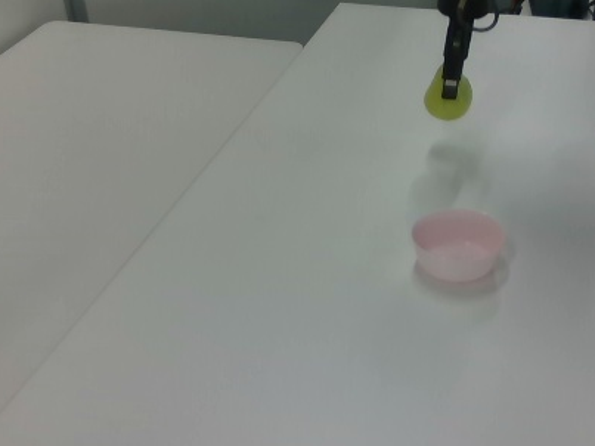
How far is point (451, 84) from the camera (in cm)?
130.1
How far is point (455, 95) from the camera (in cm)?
131.8
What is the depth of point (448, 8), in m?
1.242
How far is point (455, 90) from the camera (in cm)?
131.3
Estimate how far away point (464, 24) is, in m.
1.245
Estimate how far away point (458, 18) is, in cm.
124.1
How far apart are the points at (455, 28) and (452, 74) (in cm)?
6.3
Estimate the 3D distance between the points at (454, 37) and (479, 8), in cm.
5.2
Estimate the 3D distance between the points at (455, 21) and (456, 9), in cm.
1.7
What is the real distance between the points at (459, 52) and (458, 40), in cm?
1.7
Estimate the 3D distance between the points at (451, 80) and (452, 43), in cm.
7.2
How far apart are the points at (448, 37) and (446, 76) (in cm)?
5.5
